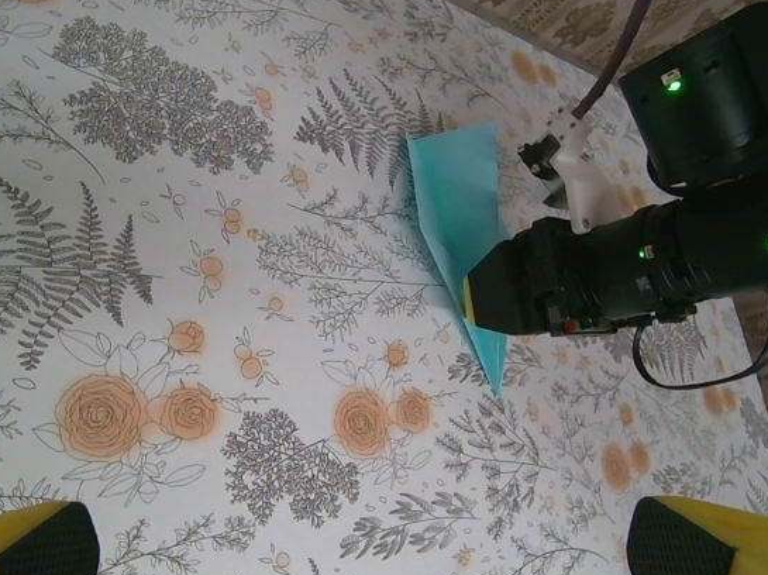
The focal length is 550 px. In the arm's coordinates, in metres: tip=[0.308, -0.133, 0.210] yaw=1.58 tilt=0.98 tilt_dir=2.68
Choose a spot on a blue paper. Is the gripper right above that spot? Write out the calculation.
Blue paper: pixel (453, 164)
Where the gripper would land: (117, 536)
Offset right in the picture ≈ 0.205 m
Offset up in the picture ≈ 0.270 m
Picture right, in the arm's axes = (cos(yaw), sin(yaw)) = (cos(1.58), sin(1.58)) = (-0.009, 1.000)
Picture up, in the arm's axes = (-sin(yaw), cos(yaw)) = (-1.000, -0.009)
Move = offset right × picture right + offset up × picture up = 0.205 × (-0.009, 1.000) + 0.270 × (-1.000, -0.009) = (-0.272, 0.203) m
Target = tip + move = (0.308, -0.133) + (-0.272, 0.203) = (0.036, 0.070) m
Length of the move = √((-0.272)² + 0.203²) = 0.339 m
Lined up (within 0.02 m)? 0.339 ≥ 0.02, so no
